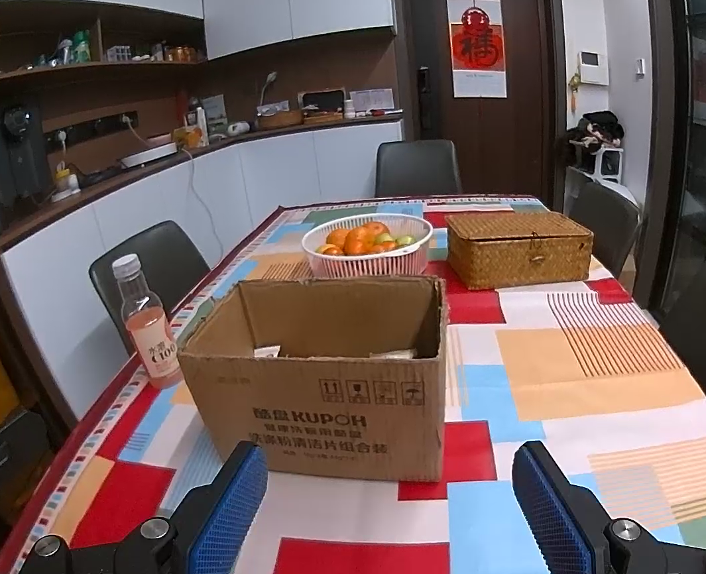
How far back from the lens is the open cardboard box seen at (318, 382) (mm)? 313 millimetres
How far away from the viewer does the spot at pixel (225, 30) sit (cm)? 184.8 centimetres
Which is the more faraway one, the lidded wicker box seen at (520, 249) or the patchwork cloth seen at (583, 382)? the lidded wicker box
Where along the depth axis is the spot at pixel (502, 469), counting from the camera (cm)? 35.4 centimetres
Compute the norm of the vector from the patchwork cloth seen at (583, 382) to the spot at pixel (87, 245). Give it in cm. 131.4 centimetres
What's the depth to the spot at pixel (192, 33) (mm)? 1979 millimetres
